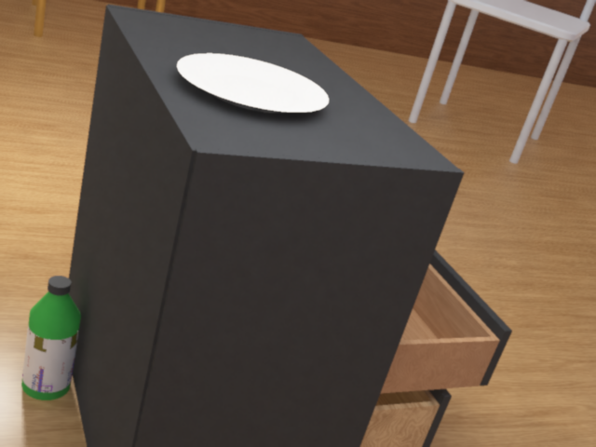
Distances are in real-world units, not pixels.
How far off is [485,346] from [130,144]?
0.509 meters

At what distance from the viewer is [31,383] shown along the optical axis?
1.099m

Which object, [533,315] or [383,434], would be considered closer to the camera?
[383,434]

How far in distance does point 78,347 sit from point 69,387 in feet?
0.205

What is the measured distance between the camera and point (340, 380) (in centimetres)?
89.6

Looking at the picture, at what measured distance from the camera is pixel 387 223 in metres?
0.799

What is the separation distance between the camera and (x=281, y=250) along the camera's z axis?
0.766 m

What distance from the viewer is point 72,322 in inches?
42.11

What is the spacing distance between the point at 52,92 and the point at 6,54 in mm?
299

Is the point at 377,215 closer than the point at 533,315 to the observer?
Yes

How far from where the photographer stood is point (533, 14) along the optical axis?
256.0cm

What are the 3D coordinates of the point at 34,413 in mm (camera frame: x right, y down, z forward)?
(-369, 267, 1083)

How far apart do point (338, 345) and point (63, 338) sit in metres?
0.422

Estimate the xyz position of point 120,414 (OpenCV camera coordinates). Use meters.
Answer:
(-0.203, 0.219, 0.885)

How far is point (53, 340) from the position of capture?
1.063 m

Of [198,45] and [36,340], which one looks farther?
[36,340]

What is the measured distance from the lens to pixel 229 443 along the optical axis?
0.882 meters
